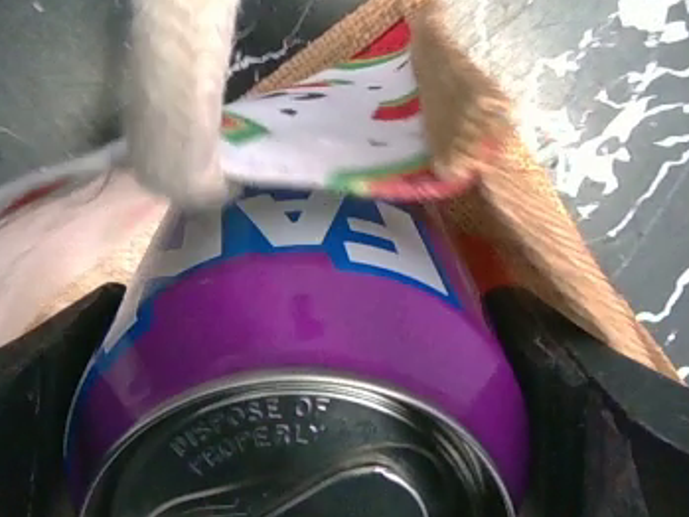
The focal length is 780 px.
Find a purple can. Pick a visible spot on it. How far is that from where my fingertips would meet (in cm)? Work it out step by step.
Where the fingertips would meet: at (314, 300), depth ≈ 14.9 cm
Purple can: at (301, 450), depth ≈ 9.2 cm
Forward = object depth − fingertip depth = 9.2 − 14.9 = -5.7 cm
Right of the fingertips ≈ 0.1 cm
Down from the fingertips ≈ 1.2 cm
Straight-line distance = √(forward² + right² + down²) = √((-5.7)² + 0.1² + 1.2²) = 5.8 cm
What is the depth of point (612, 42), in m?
0.248
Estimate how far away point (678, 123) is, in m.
0.257
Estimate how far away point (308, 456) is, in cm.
9.2
